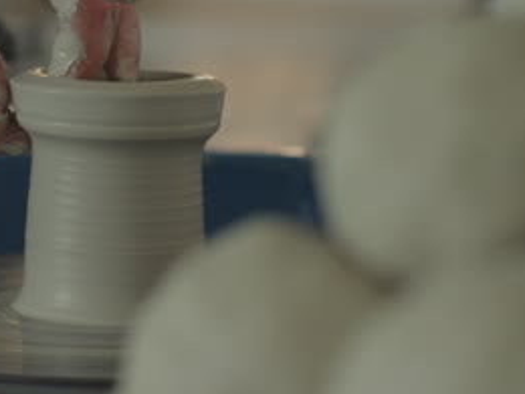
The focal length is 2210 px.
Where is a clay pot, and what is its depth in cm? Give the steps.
Position in the image: (110, 188)
Edges: (69, 322), (146, 73)
Size in the image = sqrt((146 - 69)^2 + (322 - 73)^2) = 261 px
True size ≈ 13.0 cm
Depth = focal length * true size / size in the image = 2210 * 13.0 / 261 = 110.1 cm
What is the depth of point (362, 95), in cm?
72.4
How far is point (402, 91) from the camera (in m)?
0.717
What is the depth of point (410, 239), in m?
0.719
